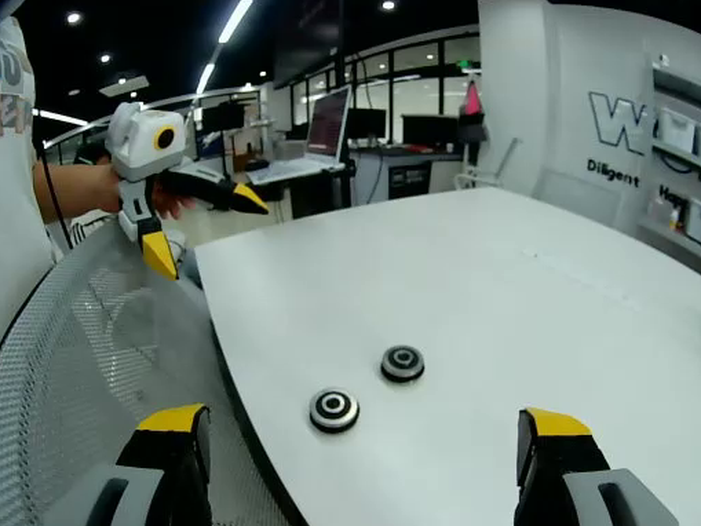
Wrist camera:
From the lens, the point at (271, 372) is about 0.28 m away.
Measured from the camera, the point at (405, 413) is 0.23 m away.
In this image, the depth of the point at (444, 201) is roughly 0.84 m.
